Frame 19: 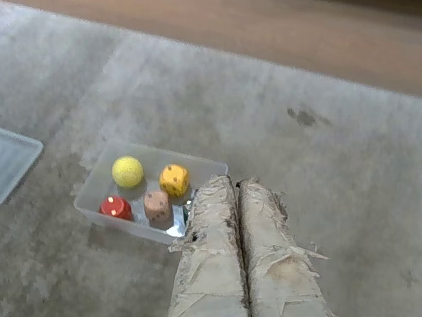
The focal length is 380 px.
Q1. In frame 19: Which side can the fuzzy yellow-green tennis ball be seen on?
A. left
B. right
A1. A. left

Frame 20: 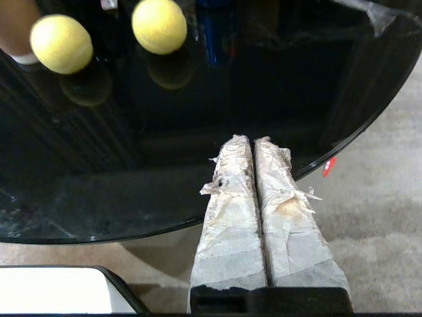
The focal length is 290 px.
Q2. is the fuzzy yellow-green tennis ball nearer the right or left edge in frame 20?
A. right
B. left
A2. B. left

